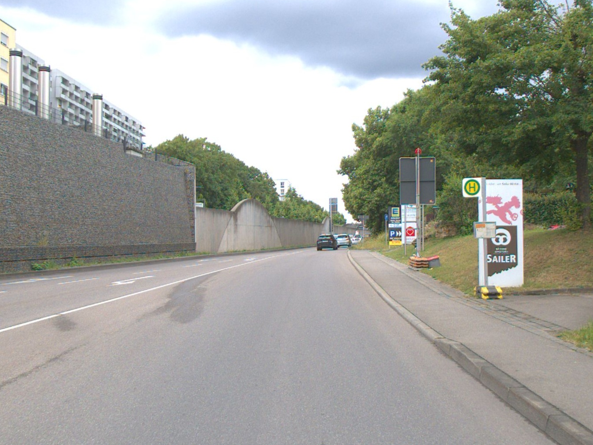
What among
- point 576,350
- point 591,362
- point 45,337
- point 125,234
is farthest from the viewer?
point 125,234

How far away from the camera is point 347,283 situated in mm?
20147

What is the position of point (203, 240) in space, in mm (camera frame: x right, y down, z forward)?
(-6715, 1230, 50862)

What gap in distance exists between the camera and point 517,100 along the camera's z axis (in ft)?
59.8

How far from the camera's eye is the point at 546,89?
58.7ft

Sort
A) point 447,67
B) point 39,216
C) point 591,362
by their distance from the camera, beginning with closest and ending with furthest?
point 591,362
point 447,67
point 39,216

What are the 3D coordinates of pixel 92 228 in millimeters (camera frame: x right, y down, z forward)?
(-9853, 276, 33976)

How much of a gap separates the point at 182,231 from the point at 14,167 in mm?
20170

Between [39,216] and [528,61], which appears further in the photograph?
[39,216]

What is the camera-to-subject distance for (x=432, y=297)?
1551 cm

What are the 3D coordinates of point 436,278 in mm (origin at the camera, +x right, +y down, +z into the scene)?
(4060, 1542, 20794)

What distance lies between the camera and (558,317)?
1105cm

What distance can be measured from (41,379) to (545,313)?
8293 mm

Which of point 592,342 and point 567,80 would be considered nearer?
point 592,342

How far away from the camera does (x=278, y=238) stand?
261ft

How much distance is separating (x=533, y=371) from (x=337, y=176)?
6599 centimetres

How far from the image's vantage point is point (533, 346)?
859cm

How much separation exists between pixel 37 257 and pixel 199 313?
16.9 m

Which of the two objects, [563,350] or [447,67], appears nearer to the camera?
[563,350]

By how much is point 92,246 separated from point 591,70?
23432mm

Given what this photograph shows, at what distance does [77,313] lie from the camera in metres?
13.1

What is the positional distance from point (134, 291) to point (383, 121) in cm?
5755

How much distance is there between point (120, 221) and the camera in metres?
37.4
